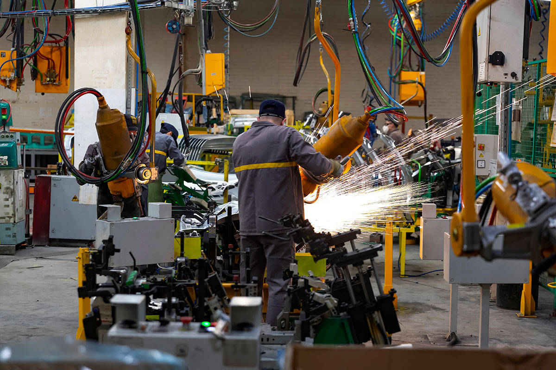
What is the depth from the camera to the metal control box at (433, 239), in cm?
459.8
